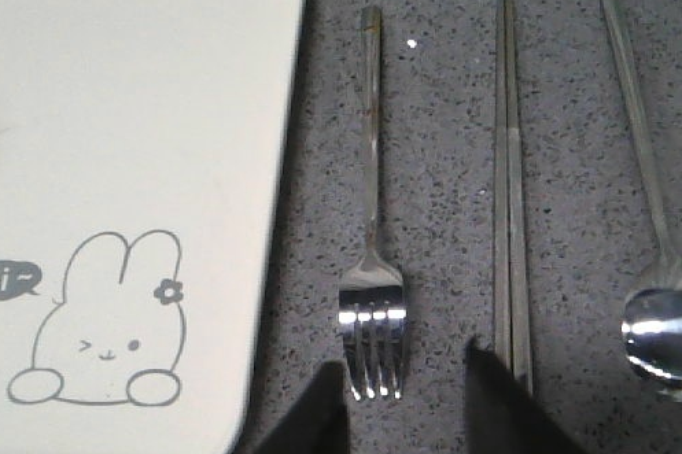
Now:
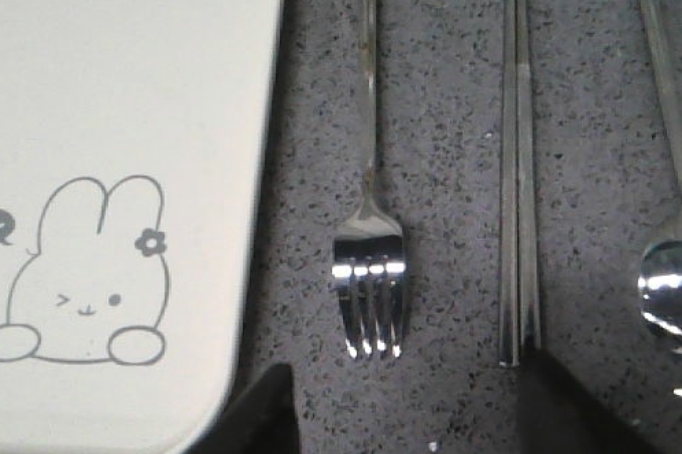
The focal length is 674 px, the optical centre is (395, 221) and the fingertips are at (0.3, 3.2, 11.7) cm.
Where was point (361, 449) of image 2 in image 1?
out of view
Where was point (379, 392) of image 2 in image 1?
[381, 431]
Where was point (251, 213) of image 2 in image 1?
[263, 263]
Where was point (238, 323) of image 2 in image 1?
[249, 365]
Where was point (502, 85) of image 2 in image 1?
[494, 147]
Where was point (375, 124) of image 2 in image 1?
[377, 182]
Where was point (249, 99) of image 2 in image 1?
[261, 160]
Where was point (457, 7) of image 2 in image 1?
[453, 77]
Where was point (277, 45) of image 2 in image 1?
[289, 110]
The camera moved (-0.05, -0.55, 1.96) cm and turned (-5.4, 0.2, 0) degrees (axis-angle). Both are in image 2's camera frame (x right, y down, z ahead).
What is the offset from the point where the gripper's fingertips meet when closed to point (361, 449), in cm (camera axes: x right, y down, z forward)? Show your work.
In image 1: out of view, so can't triangulate
Depth by eye ~ 21.7 cm
Right of the camera = (x - centre x) * depth / focal length = (361 - 395) * 21.7 / 674 = -1.1 cm
Down from the camera = (y - centre y) * depth / focal length = (449 - 221) * 21.7 / 674 = 7.3 cm
Offset = (right, down, depth) - fingertips = (-1.1, 7.3, 21.7) - (0.3, 3.2, 11.7) = (-1.4, 4.1, 10.0) cm
Between the fingers? no
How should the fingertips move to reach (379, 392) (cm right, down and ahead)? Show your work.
In image 1: (381, 431)
Lens distortion: small
With the camera's turn undone = (381, 431) rotated by (5.4, -0.2, 0) degrees = (379, 363)
Parallax in y = 363 - 392 = -29 px
Pixels from centre = 363 - 221 = 142 px
Depth = (focal length * move down - pixels from centre * move ahead) / parallax = (674 * (-0.55) - 142 * 1.96) / (-29) = (-370.7 - 278.32) / (-29) = -649.02 / (-29) = 22.4 cm
Right of the camera = (x - centre x) * depth / focal length = (379 - 395) * 22.4 / 674 = -0.5 cm
Down from the camera = (y - centre y) * depth / focal length = (392 - 221) * 22.4 / 674 = 5.7 cm
Offset = (right, down, depth) - fingertips = (-0.5, 5.7, 22.4) - (0.3, 3.2, 11.7) = (-0.8, 2.5, 10.7) cm
Between the fingers? no
